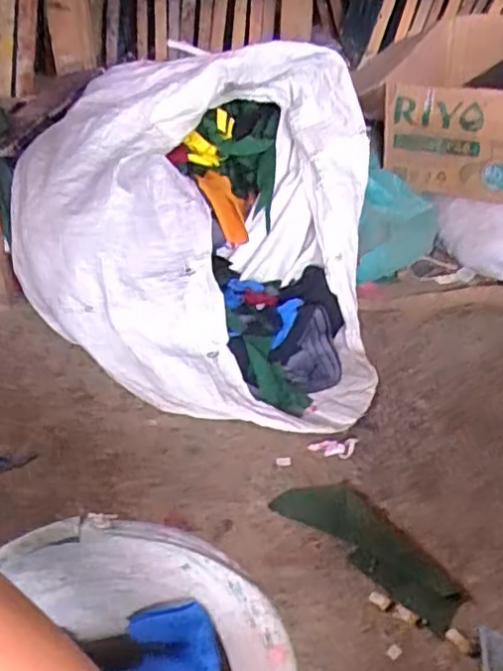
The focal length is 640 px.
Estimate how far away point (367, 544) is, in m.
0.66
